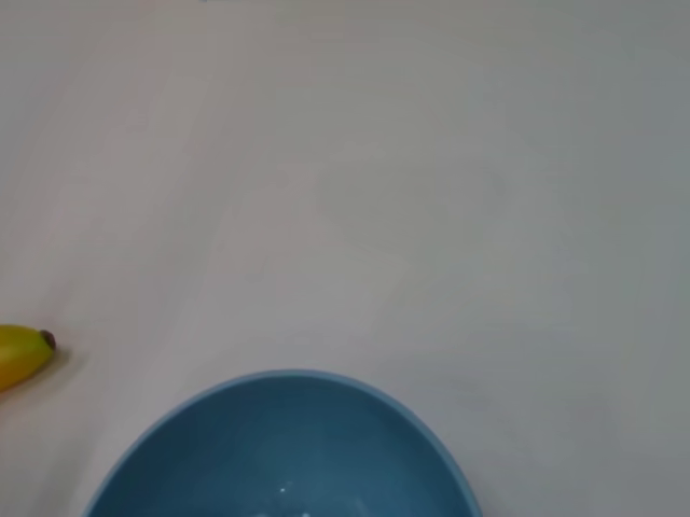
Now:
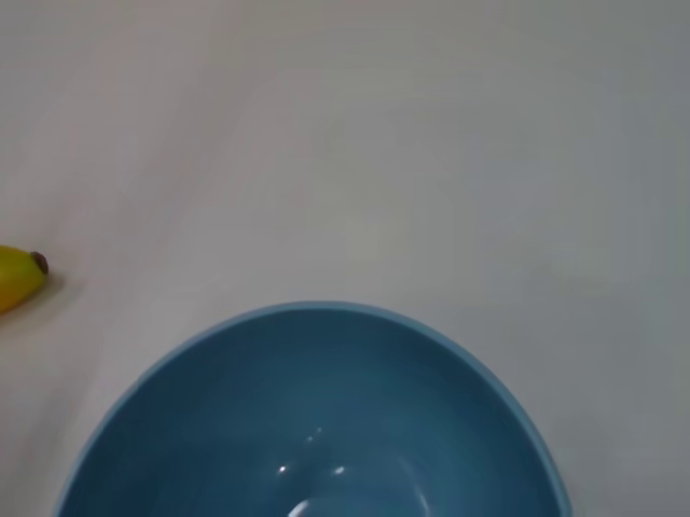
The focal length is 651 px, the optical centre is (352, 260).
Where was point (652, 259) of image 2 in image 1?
[584, 320]
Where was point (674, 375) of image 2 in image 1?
[603, 423]
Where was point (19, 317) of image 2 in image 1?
[29, 389]
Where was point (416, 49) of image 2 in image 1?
[380, 136]
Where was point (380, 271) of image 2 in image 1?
[350, 337]
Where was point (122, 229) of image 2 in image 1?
[121, 306]
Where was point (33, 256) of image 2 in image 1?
[42, 334]
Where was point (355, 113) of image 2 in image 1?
[327, 195]
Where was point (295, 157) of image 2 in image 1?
[275, 236]
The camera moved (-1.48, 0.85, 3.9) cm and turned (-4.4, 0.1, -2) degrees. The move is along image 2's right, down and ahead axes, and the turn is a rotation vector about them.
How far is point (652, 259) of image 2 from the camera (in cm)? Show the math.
In image 1: (584, 320)
Lens distortion: small
Corrected for the turn = (584, 320) rotated by (4.4, -0.1, 2) degrees = (580, 278)
Shift in x = 580 − 652 = -72 px
Pixels from centre = 580 − 352 = 228 px
Depth = (focal length × move right − pixels from centre × move ahead) / shift = (651 × (-1.48) − 228 × 3.9) / (-72) = (-963.48 − 889.2) / (-72) = -1852.68 / (-72) = 25.7 cm
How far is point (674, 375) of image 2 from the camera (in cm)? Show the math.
In image 1: (603, 423)
Lens distortion: small
Corrected for the turn = (603, 423) rotated by (4.4, -0.1, 2) degrees = (593, 379)
Shift in x = 593 − 674 = -81 px
Pixels from centre = 593 − 352 = 241 px
Depth = (focal length × move right − pixels from centre × move ahead) / shift = (651 × (-1.48) − 241 × 3.9) / (-81) = (-963.48 − 939.9) / (-81) = -1903.38 / (-81) = 23.5 cm
